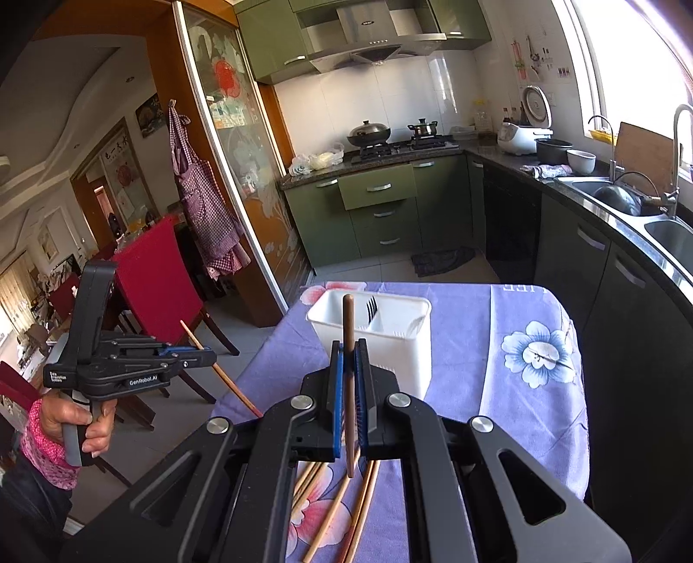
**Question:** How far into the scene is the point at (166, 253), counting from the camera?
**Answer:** 110 cm

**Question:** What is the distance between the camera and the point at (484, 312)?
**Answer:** 46 cm

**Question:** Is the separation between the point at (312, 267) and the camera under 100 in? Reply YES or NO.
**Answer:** YES

